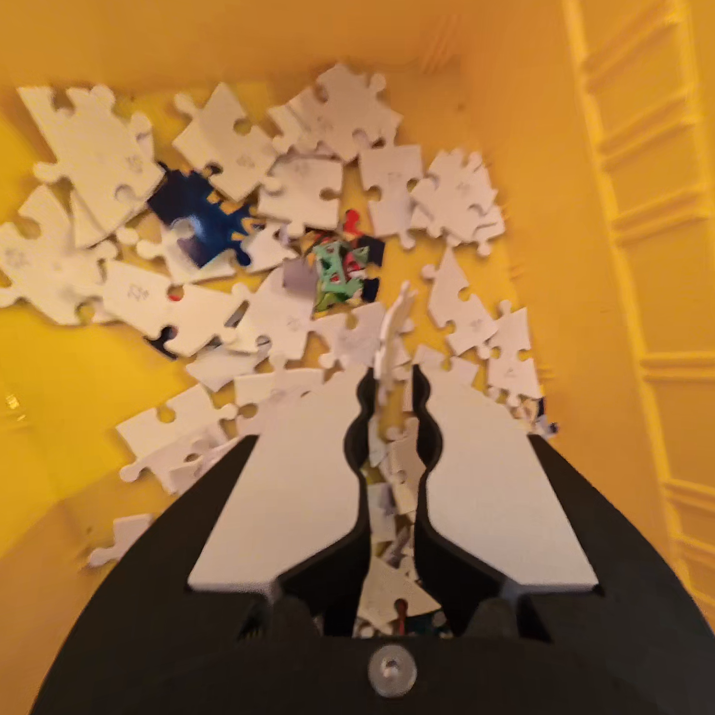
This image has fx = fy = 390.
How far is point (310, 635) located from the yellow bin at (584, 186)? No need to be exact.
15cm.

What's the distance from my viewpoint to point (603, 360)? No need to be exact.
14cm.

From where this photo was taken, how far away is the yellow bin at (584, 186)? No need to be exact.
13cm.

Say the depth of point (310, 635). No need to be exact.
5cm.

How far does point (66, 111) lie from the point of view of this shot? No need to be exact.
13cm.

